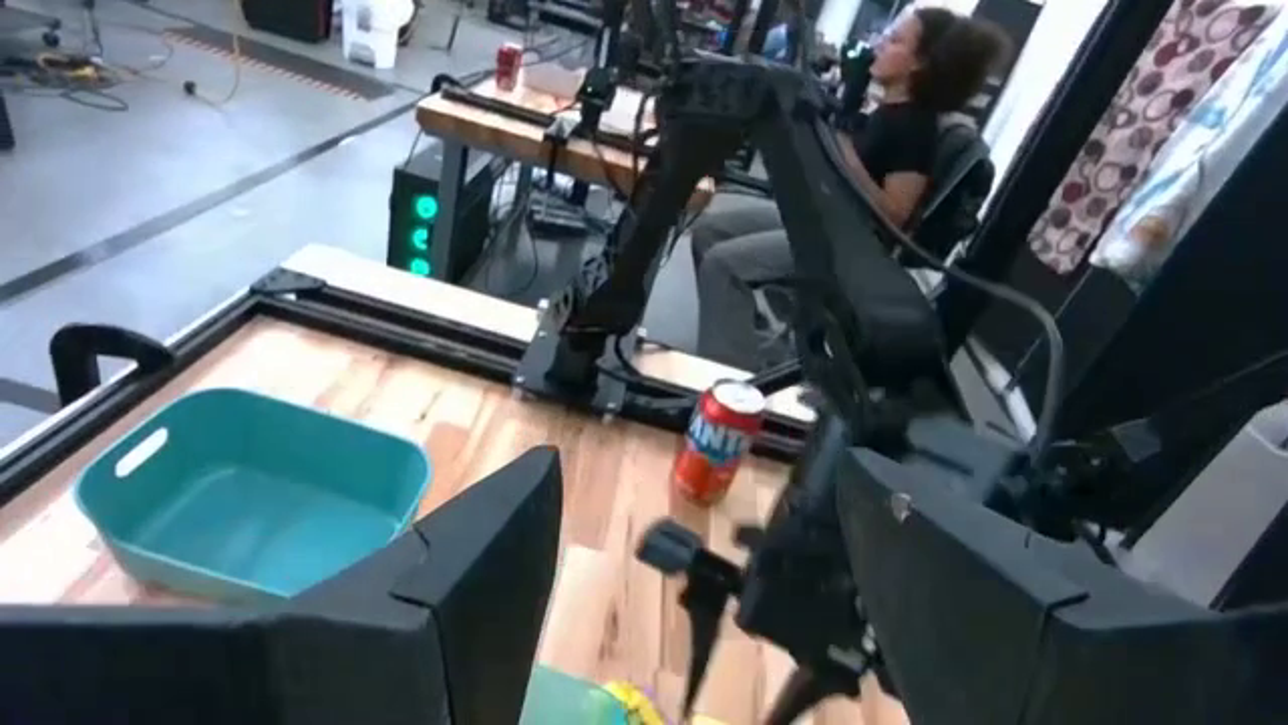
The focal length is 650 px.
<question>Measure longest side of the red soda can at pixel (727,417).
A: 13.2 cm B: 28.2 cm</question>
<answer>A</answer>
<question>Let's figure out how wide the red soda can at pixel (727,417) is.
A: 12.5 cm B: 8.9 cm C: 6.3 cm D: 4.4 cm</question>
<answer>C</answer>
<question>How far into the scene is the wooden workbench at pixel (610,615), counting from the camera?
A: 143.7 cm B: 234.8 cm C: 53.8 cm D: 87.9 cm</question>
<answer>C</answer>
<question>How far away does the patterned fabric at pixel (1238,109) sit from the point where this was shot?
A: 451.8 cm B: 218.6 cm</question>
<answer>B</answer>
